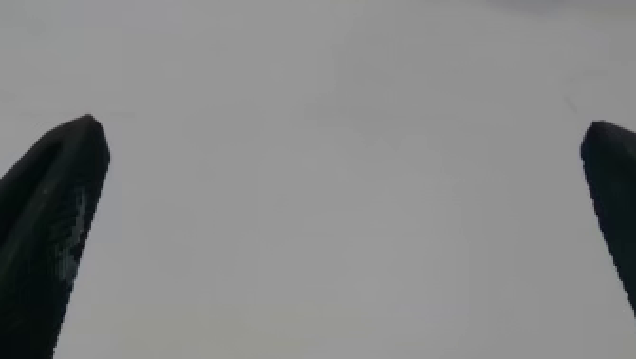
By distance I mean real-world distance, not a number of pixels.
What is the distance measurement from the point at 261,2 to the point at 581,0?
0.25 m

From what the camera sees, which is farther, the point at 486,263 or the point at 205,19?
the point at 205,19

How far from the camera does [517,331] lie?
10.26 inches

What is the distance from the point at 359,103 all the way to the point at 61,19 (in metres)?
0.21

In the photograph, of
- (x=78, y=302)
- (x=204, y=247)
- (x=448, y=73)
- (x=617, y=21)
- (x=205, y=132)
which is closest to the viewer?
(x=78, y=302)

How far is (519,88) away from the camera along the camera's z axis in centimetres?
39.1

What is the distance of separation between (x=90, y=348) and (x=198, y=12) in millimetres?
264

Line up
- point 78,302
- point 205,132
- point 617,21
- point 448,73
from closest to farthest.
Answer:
point 78,302 < point 205,132 < point 448,73 < point 617,21

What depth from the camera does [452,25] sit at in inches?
17.31

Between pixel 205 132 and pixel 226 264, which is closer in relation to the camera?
pixel 226 264

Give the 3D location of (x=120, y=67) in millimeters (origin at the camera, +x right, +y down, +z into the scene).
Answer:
(-122, -69, 374)

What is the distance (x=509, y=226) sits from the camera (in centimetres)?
30.4

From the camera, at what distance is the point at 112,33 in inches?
15.82

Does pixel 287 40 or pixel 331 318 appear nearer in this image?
pixel 331 318

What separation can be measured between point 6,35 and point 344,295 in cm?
28.5

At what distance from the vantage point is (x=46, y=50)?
15.03 inches

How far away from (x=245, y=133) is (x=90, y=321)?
134 mm

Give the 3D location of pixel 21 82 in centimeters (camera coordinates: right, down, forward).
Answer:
(-17.6, -5.7, 35.7)

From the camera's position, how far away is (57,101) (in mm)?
347

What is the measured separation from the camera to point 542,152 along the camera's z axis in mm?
348

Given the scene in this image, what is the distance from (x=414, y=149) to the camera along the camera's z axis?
0.34 meters

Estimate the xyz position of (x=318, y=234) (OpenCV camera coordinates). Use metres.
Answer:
(0.000, 0.026, 0.291)

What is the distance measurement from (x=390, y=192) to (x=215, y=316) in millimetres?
111
